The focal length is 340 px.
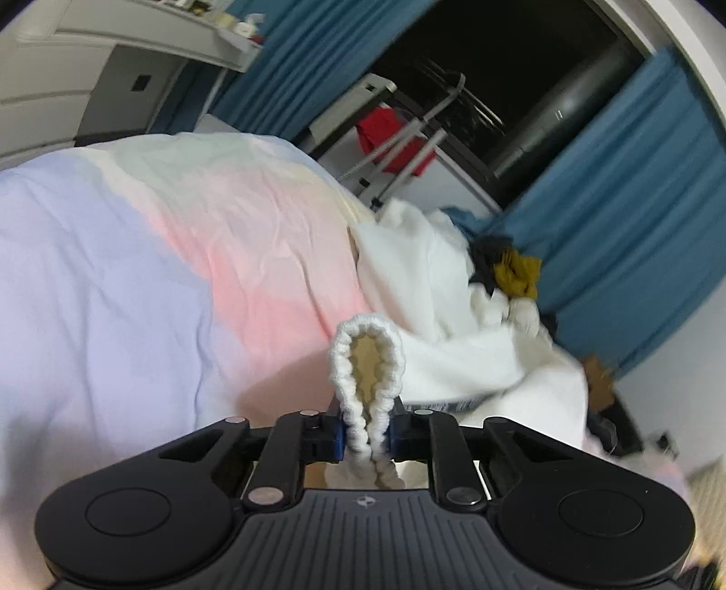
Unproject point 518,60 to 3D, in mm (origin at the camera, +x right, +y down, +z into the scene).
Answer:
(862, -1465, 1384)

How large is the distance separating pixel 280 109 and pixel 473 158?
108.8 centimetres

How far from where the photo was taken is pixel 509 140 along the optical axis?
63.96 inches

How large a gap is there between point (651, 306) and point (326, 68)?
2.31 meters

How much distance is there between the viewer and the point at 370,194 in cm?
159.7

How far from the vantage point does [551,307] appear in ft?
5.72

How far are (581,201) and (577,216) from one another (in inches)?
4.14

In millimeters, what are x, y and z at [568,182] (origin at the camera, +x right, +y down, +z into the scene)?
(1015, -679, 1409)

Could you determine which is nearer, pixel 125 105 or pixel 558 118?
pixel 125 105

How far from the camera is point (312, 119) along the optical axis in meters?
1.48

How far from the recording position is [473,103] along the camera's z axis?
1570 millimetres

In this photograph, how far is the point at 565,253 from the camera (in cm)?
158.3

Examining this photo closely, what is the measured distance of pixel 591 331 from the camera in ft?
5.71

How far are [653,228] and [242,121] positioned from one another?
2372mm

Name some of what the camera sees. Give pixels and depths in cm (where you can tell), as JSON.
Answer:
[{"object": "bed cover", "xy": [136, 272]}, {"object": "drying rack", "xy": [408, 136], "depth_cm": 134.1}, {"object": "white knit garment", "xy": [458, 326]}]

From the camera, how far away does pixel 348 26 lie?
1234 millimetres
